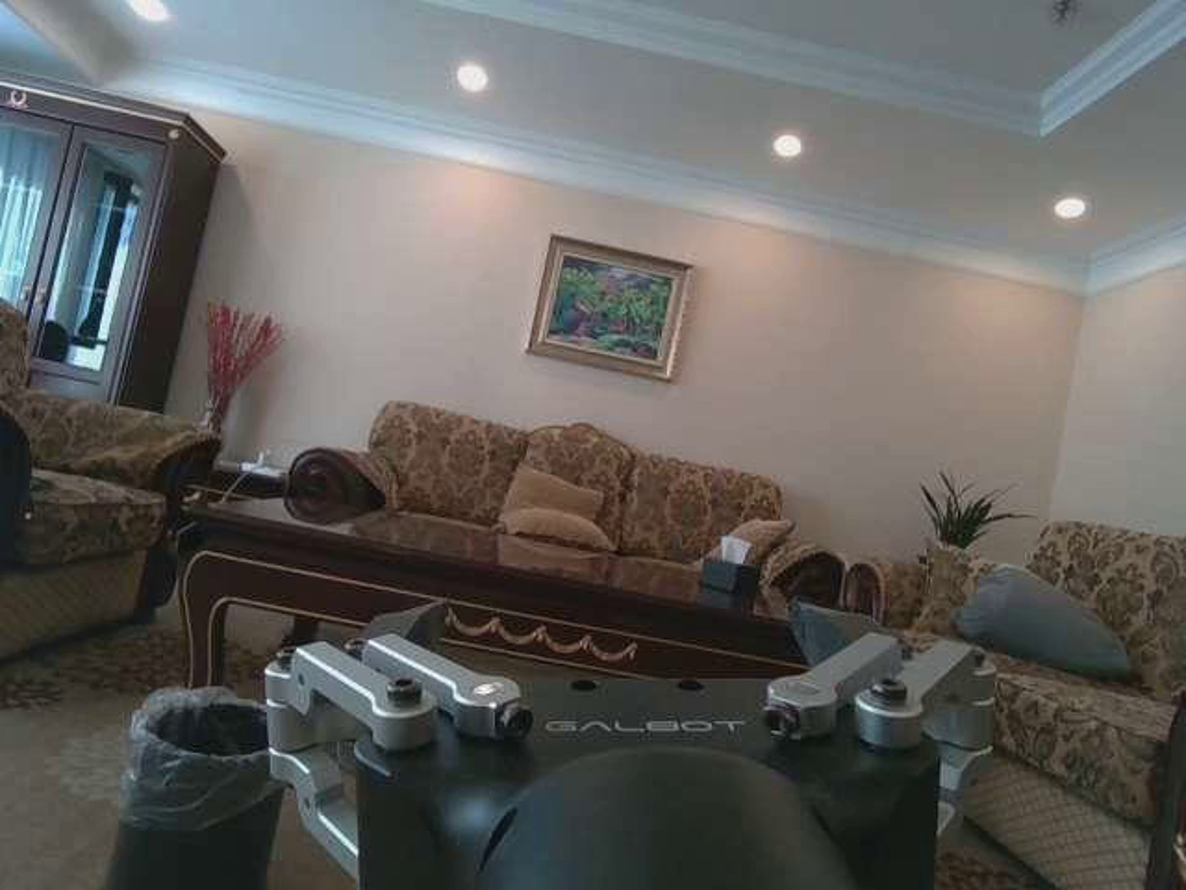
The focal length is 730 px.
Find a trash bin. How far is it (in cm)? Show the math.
Location: (199, 796)
Edges: (121, 782), (280, 806)
Size in pixels = sqrt((280 - 121)^2 + (806 - 782)^2) = 161 px
True size: about 20.9 cm
Distance = focal length * true size / size in pixels = 730 * 20.9 / 161 = 94.8 cm
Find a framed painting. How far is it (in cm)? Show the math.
Location: (612, 305)
Edges: (539, 293), (680, 322)
Size in pixels = sqrt((680 - 539)^2 + (322 - 293)^2) = 144 px
True size: about 77.3 cm
Distance = focal length * true size / size in pixels = 730 * 77.3 / 144 = 391.9 cm
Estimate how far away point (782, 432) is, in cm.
391.2
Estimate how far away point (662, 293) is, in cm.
389.7
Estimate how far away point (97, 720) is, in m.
1.616
